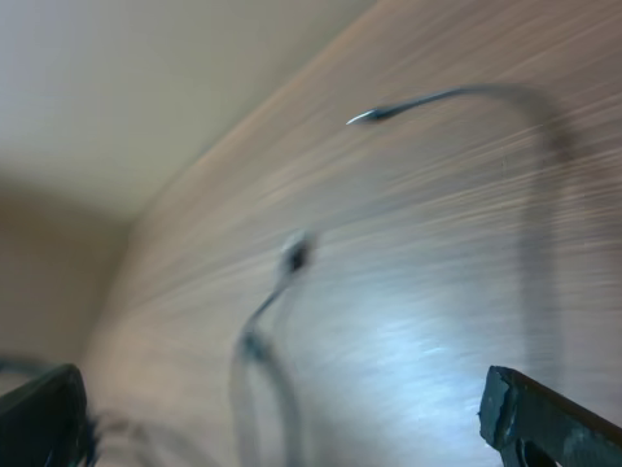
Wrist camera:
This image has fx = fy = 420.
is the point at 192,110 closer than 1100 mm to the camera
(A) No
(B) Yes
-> B
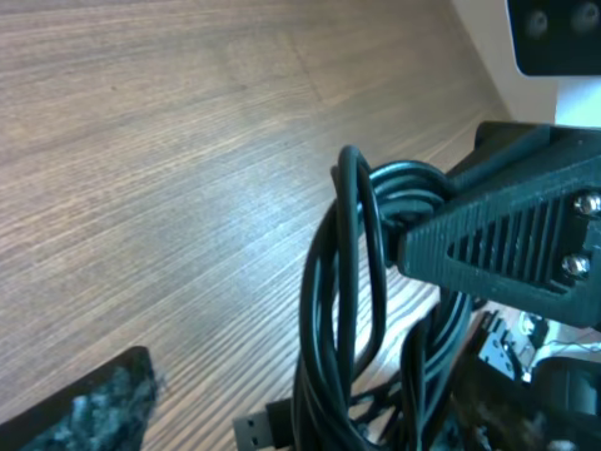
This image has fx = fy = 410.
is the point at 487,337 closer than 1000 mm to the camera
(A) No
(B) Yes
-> B
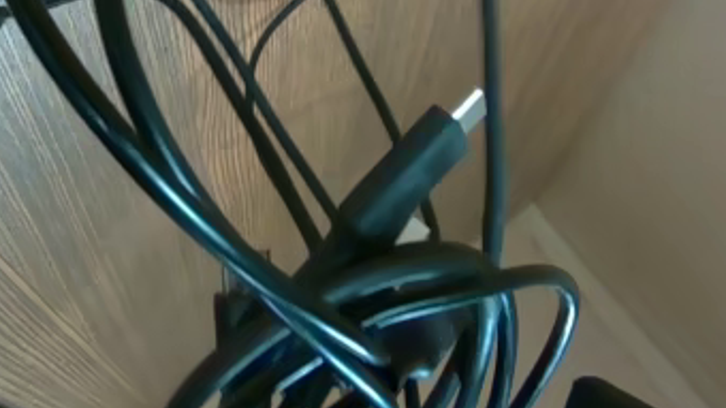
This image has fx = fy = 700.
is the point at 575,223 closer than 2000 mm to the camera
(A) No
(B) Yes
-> B
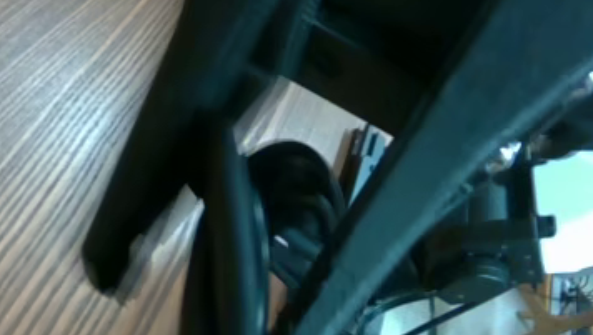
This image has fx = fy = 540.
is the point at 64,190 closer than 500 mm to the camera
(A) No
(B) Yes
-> B
